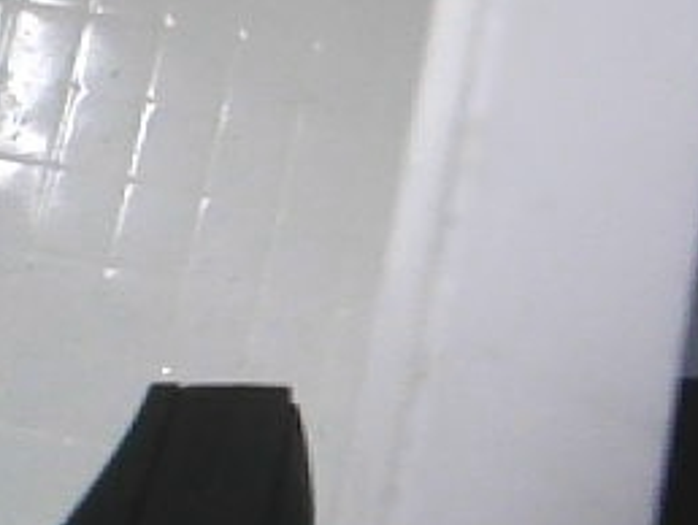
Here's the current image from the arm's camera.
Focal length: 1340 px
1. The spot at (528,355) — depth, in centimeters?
Maybe 9 cm.
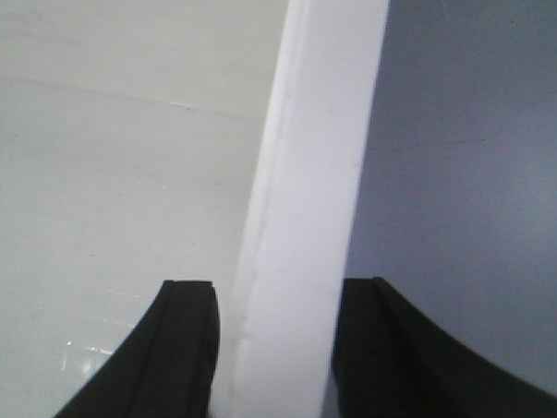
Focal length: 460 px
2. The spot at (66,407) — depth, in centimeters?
Maybe 7 cm.
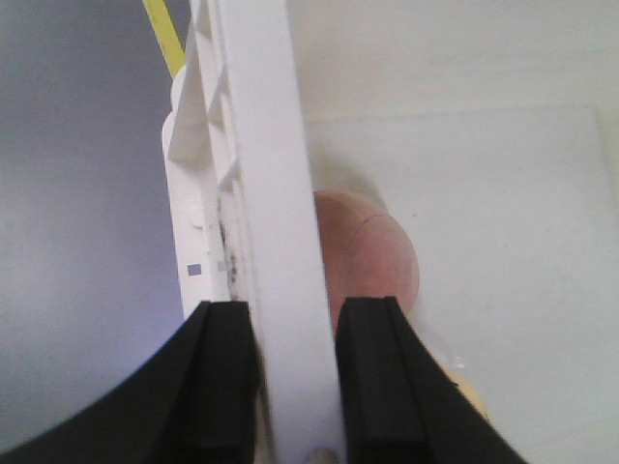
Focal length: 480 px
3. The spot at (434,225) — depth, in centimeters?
Maybe 37 cm.
